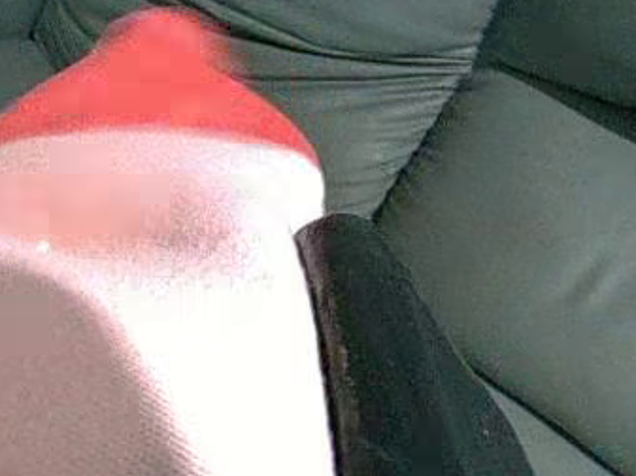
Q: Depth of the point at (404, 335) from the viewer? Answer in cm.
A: 6.8
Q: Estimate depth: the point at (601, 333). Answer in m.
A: 0.600
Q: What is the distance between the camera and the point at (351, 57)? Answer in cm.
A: 68.9
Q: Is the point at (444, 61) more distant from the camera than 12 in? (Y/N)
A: Y
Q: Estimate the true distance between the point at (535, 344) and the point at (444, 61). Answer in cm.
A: 25.9
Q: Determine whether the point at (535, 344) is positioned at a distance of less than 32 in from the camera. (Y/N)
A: Y
